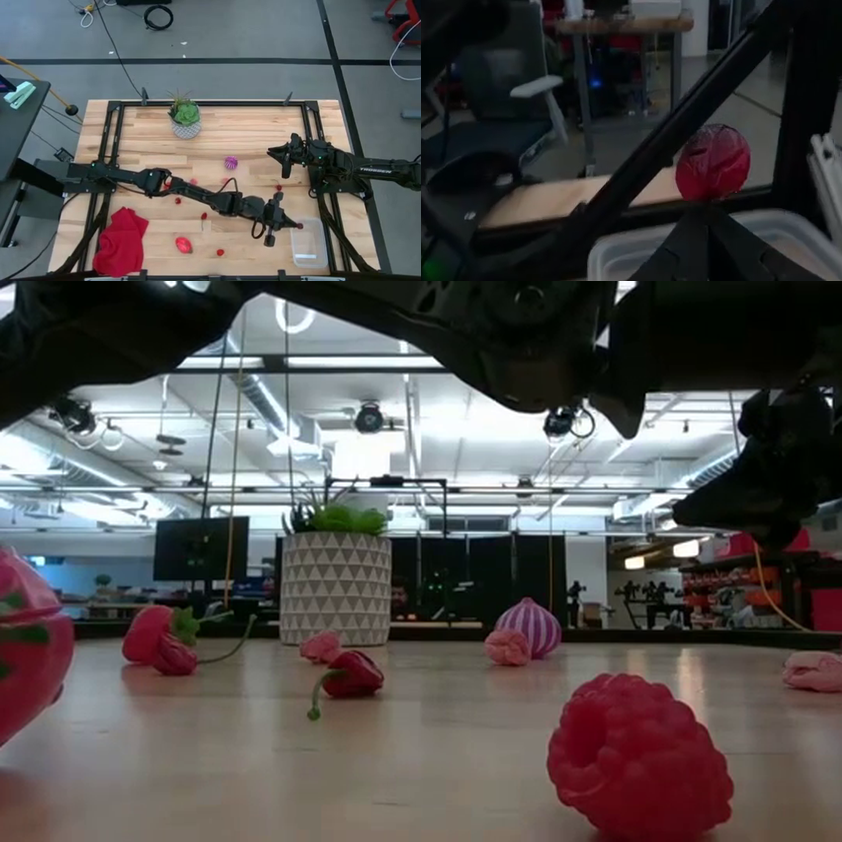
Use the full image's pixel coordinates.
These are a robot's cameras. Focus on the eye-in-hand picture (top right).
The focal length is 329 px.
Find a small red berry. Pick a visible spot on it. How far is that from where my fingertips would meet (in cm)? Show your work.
Where the fingertips would meet: pixel (704, 224), depth ≈ 11.0 cm
Small red berry: pixel (713, 163), depth ≈ 10.3 cm
Ahead = object depth - fingertip depth = 10.3 - 11.0 = -0.7 cm
Right of the fingertips ≈ 0.2 cm
Down from the fingertips ≈ -2.0 cm
Total distance = √(ahead² + right² + down²) = √((-0.7)² + 0.2² + (-2.0)²) = 2.1 cm
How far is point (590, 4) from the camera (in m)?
1.811
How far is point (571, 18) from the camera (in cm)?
174.7
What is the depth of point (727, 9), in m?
4.779
